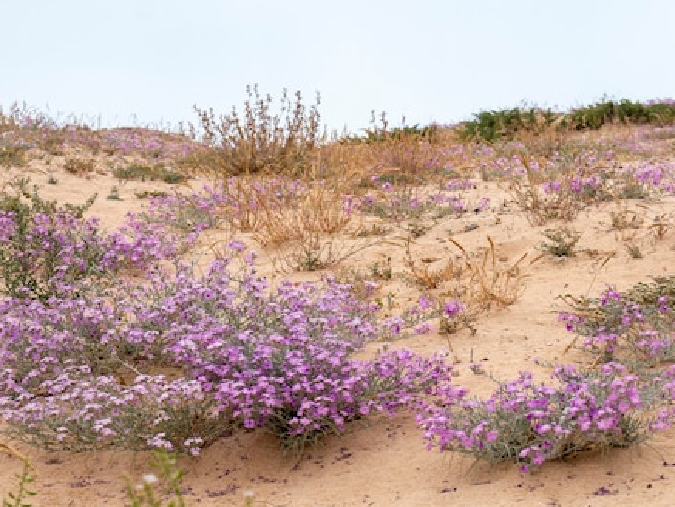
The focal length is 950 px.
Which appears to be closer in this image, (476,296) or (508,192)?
(476,296)

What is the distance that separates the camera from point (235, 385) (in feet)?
12.6

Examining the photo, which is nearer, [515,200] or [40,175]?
[515,200]

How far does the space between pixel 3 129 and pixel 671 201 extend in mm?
10781

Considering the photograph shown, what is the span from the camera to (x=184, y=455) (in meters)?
4.13

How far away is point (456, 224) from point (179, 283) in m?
3.40

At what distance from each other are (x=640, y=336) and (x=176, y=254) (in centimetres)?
380

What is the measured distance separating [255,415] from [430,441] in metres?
0.82

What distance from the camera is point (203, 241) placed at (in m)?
7.99

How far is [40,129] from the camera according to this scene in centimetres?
1500

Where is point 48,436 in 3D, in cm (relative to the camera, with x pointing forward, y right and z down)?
(430, -128, 81)

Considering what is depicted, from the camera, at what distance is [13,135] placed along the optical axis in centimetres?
1364

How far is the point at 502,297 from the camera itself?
558 centimetres

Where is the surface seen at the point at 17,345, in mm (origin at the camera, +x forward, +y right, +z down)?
(4940, -1631, 469)

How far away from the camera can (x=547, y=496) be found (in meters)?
3.35

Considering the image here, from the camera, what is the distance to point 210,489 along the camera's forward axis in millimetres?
3871

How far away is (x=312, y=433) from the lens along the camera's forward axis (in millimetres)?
4156

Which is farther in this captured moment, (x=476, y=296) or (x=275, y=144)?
(x=275, y=144)

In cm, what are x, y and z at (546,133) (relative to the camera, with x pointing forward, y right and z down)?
(1369, 303, -174)

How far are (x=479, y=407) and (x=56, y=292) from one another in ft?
10.6

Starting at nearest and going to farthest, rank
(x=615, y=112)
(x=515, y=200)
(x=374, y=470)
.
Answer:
(x=374, y=470) < (x=515, y=200) < (x=615, y=112)

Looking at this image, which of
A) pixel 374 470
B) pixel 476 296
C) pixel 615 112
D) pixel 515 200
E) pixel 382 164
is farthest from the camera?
pixel 615 112

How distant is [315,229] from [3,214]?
7.84 ft
